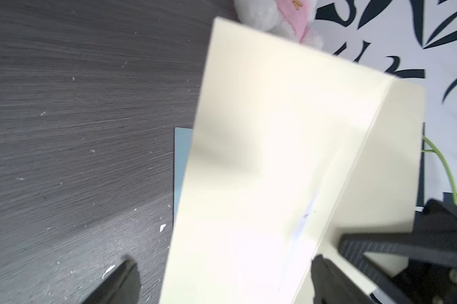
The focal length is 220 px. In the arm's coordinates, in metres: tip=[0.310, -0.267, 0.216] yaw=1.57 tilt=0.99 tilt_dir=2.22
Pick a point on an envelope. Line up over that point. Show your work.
Envelope: at (302, 167)
Where the gripper would land: (68, 210)
Offset right in the image ~ 0.058 m
Offset up in the image ~ 0.040 m
Image right, in the arm's axes = (cos(yaw), sin(yaw)) = (cos(1.57), sin(1.57)) = (0.001, 1.000)
Image up, in the arm's axes = (-sin(yaw), cos(yaw)) = (-1.000, 0.001)
Move = offset right * image right + offset up * image up = 0.058 * (0.001, 1.000) + 0.040 * (-1.000, 0.001) = (-0.040, 0.058) m
New position = tip + move = (0.310, -0.267) + (-0.040, 0.058) = (0.270, -0.209) m
Distance to move = sqrt((-0.040)**2 + 0.058**2) = 0.070 m
Lined up before the move (within 0.02 m)? 0.070 >= 0.02, so no
